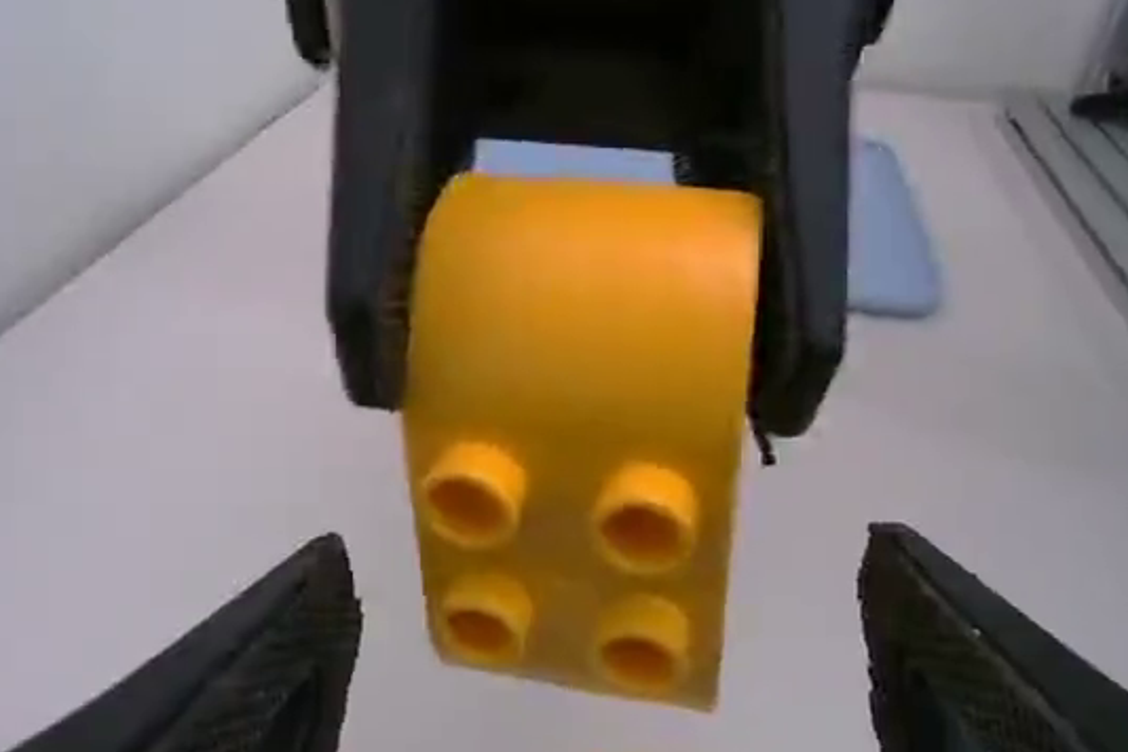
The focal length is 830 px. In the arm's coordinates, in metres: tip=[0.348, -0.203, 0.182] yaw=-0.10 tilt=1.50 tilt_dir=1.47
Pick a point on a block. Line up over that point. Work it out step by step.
Block: pixel (584, 391)
Going straight down, the gripper lands at: (611, 573)
Offset right in the picture ≈ -0.002 m
Offset up in the picture ≈ -0.008 m (measured in the arm's xy plane; from this camera angle, the point appears above the landing spot)
Picture right, in the arm's axes = (cos(yaw), sin(yaw)) = (cos(-0.10), sin(-0.10)) = (0.995, -0.100)
Picture up, in the arm's axes = (-sin(yaw), cos(yaw)) = (0.100, 0.995)
Move = offset right * picture right + offset up * picture up = -0.002 * (0.995, -0.100) + (-0.008) * (0.100, 0.995) = (-0.003, -0.008) m
Target = tip + move = (0.348, -0.203) + (-0.003, -0.008) = (0.345, -0.211) m
Distance to move = sqrt((-0.003)^2 + (-0.008)^2) = 0.009 m
Lined up already (within 0.02 m)? 0.009 < 0.02, so yes
